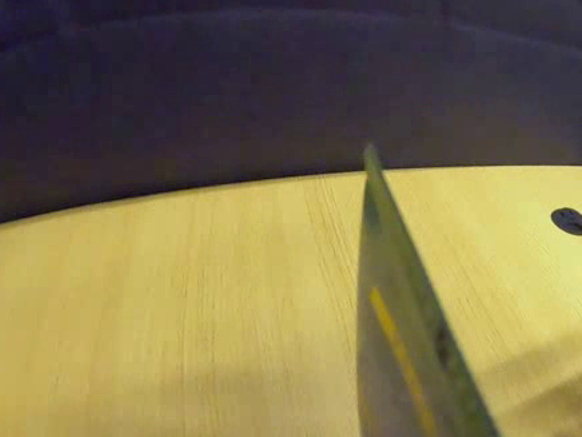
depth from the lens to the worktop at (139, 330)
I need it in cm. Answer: 34.9 centimeters
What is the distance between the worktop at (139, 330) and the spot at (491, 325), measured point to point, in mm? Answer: 314 millimeters
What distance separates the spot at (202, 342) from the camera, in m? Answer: 0.336 meters
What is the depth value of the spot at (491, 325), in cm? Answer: 33.4 centimeters
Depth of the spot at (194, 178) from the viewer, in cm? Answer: 45.8 centimeters
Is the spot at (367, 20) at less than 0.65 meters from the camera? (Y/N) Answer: Y
